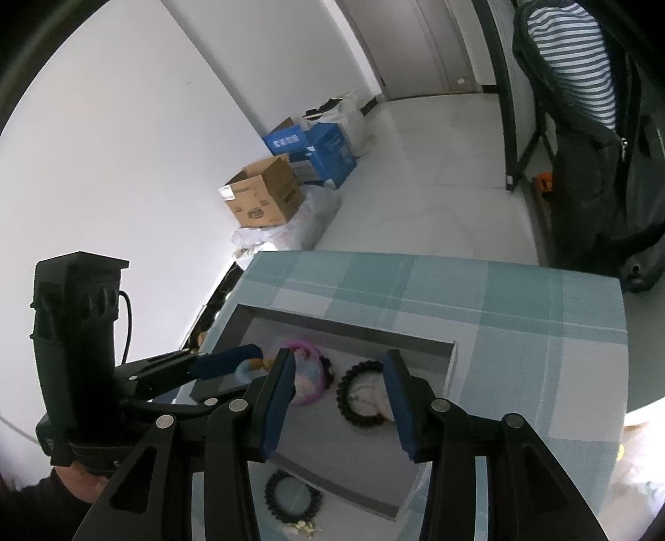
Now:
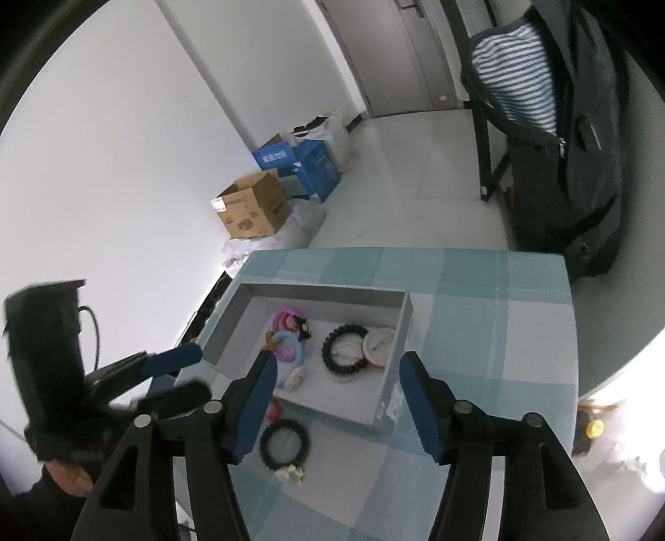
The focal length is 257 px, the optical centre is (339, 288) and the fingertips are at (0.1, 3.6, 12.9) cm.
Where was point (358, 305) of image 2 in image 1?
[387, 345]
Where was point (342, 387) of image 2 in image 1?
[360, 443]
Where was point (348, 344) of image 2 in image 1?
[369, 386]
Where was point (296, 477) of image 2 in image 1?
[305, 532]
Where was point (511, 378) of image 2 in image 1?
[557, 436]
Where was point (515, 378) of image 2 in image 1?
[562, 436]
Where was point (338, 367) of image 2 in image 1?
[356, 416]
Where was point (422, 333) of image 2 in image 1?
[462, 376]
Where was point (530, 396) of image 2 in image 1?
[574, 455]
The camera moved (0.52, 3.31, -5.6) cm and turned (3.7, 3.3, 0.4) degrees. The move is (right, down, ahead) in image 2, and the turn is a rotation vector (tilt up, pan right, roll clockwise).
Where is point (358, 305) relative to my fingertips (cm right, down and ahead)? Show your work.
In image 1: (387, 345)
Lens distortion: small
Corrected for the turn = (387, 345) rotated by (-3.7, -3.3, -0.4) degrees = (373, 362)
Parallax in y = 362 - 305 = 57 px
Pixels from centre = 362 - 288 = 74 px
Depth = (focal length * move down - pixels from centre * move ahead) / parallax = (257 * 3.31 - 74 * (-5.6)) / 57 = (850.67 - (-414.4)) / 57 = 1265.07 / 57 = 22.2 cm
Right of the camera = (x - centre x) * depth / focal length = (358 - 339) * 22.2 / 257 = 1.6 cm
Down from the camera = (y - centre y) * depth / focal length = (305 - 288) * 22.2 / 257 = 1.5 cm
Offset = (right, down, depth) - fingertips = (1.6, 1.5, 22.2) - (0.1, 3.6, 12.9) = (1.5, -2.1, 9.3) cm
Between the fingers? no
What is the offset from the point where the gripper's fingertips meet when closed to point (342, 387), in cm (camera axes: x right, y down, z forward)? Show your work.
In image 1: (360, 443)
Lens distortion: too large to triangulate
Estimated depth ≈ 21.2 cm
Right of the camera ≈ 0.3 cm
Down from the camera ≈ 8.5 cm
Offset = (right, down, depth) - fingertips = (0.3, 8.5, 21.2) - (0.1, 3.6, 12.9) = (0.2, 4.9, 8.3) cm
Between the fingers? no
